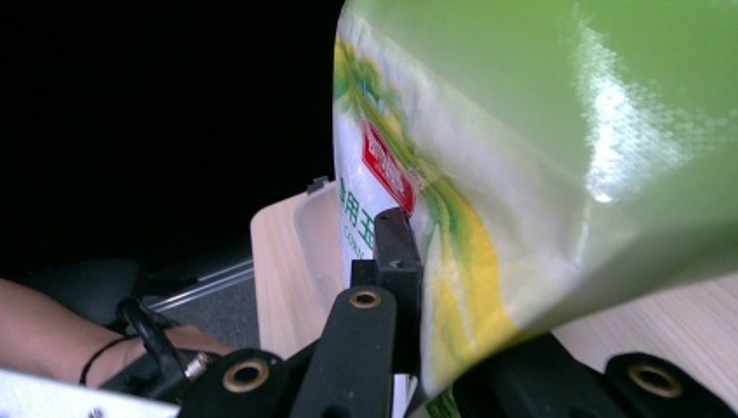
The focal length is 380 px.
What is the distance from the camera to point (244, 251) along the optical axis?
122.5 centimetres

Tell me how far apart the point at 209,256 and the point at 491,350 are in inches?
49.58

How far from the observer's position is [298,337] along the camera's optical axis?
1.136ft

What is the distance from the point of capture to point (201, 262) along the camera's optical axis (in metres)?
1.207

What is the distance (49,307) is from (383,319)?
385 mm

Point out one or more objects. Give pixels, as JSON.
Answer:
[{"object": "bag", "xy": [538, 175]}]

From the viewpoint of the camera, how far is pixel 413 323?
0.265 ft

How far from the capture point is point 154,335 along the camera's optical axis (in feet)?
0.632

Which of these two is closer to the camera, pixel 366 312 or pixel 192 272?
pixel 366 312

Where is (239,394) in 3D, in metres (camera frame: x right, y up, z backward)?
(-0.018, -0.026, -0.052)

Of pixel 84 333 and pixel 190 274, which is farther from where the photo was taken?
pixel 190 274

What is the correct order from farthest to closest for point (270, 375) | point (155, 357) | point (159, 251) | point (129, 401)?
1. point (159, 251)
2. point (155, 357)
3. point (129, 401)
4. point (270, 375)

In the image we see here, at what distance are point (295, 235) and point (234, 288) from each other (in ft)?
2.982

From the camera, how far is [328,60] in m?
0.896

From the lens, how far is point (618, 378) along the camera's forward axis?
55mm

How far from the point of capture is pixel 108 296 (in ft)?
1.194

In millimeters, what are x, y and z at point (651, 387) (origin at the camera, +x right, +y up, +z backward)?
(40, -25, -53)

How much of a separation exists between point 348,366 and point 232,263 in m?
1.283
